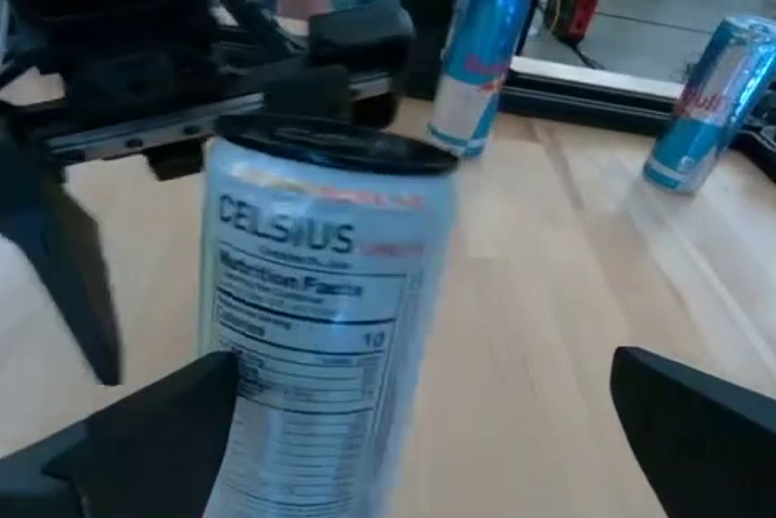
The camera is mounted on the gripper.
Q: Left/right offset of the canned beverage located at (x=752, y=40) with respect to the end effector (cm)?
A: 26.7 cm right
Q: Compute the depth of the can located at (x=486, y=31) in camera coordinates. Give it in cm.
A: 37.4 cm
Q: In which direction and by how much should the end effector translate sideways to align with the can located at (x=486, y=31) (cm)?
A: 7.2 cm right
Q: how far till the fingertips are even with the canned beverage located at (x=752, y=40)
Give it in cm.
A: 32.2 cm
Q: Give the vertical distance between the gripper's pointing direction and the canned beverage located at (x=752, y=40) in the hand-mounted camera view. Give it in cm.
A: 9.1 cm up
